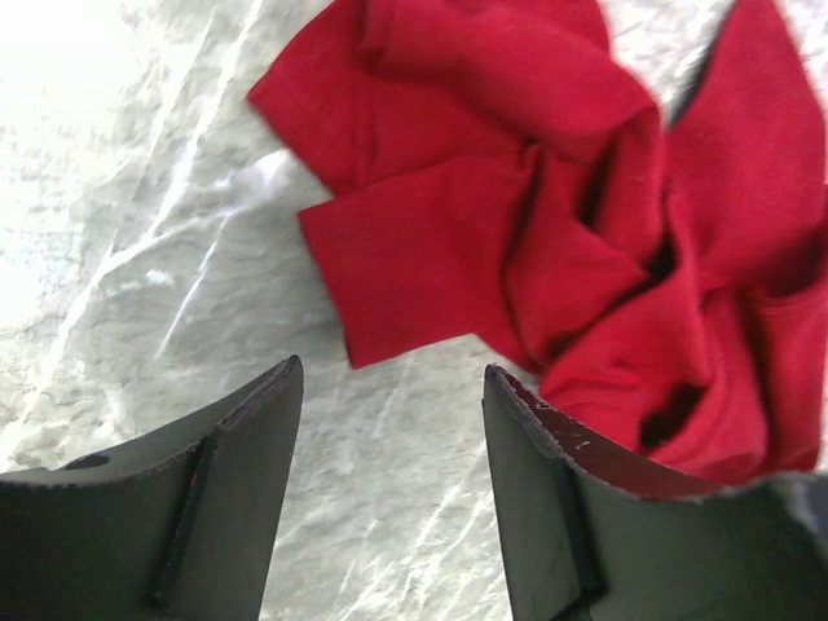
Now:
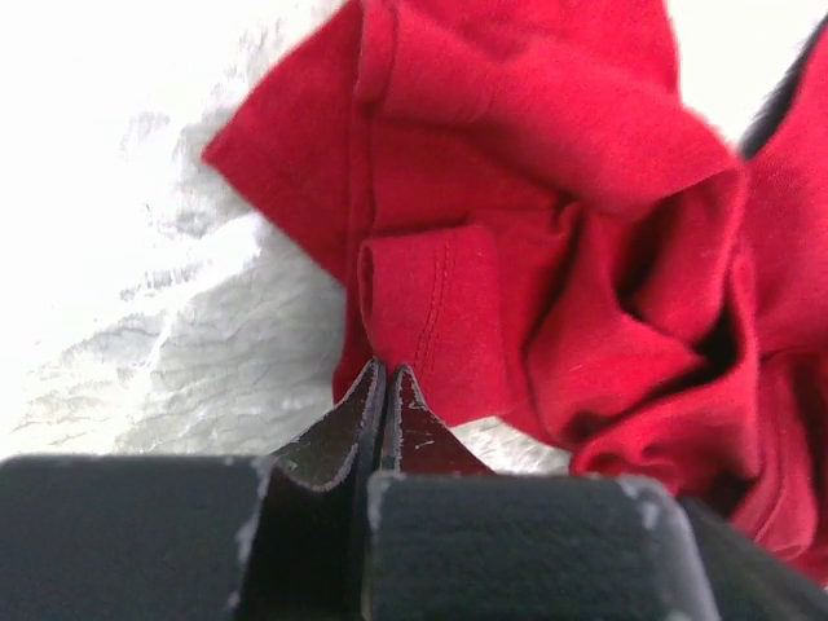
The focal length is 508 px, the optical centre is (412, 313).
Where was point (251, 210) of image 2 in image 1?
[282, 146]
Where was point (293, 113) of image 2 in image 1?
[313, 67]
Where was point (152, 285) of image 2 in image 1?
[203, 205]
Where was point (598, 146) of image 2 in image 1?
[547, 86]
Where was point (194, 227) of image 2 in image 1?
[237, 158]
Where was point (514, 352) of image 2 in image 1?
[495, 273]
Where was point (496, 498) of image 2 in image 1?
on the gripper
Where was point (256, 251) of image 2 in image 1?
[285, 182]
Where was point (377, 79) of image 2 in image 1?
[379, 31]
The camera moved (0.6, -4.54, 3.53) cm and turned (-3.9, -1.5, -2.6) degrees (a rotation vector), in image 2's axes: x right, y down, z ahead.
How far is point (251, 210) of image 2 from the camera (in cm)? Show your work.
Match in image 1: (282, 146)
Lens distortion: small
With the camera's turn undone = (282, 146) rotated by (3.9, 1.5, 2.6) degrees = (302, 102)
Shift in y = 102 - 210 = -108 px
Pixels from centre = 102 - 313 = -211 px
Depth = (focal length * move down - pixels from centre * move ahead) / shift = (508 * (-4.54) - (-211) * 3.53) / (-108) = (-2306.32 - (-744.83)) / (-108) = -1561.49 / (-108) = 14.5 cm
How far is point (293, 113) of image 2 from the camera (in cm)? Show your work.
Match in image 1: (313, 67)
Lens distortion: small
With the camera's turn undone = (313, 67) rotated by (3.9, 1.5, 2.6) degrees = (336, 20)
Shift in y = 20 - 113 = -93 px
Pixels from centre = 20 - 313 = -293 px
Depth = (focal length * move down - pixels from centre * move ahead) / shift = (508 * (-4.54) - (-293) * 3.53) / (-93) = (-2306.32 - (-1034.29)) / (-93) = -1272.03 / (-93) = 13.7 cm
